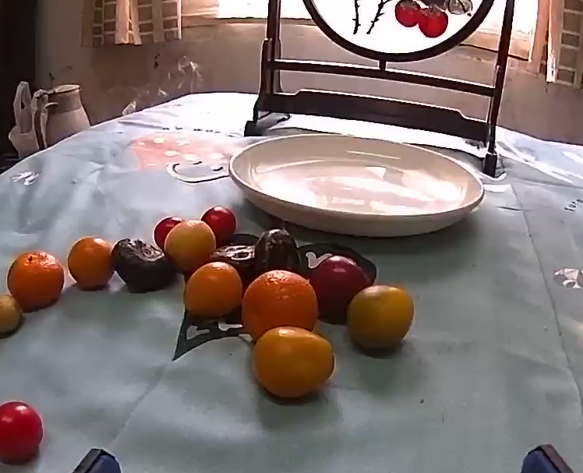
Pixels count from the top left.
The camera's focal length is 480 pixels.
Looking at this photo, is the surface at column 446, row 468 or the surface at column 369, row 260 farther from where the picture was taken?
The surface at column 369, row 260.
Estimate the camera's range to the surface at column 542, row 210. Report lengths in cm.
47.5 cm.
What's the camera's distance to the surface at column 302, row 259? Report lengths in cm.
37.4 cm.
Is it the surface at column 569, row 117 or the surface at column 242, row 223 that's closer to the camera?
The surface at column 242, row 223.
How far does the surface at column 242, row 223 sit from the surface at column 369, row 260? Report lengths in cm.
12.1 cm.
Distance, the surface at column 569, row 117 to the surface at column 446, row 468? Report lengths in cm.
122.6 cm.
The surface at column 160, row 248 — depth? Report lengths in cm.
37.8 cm.
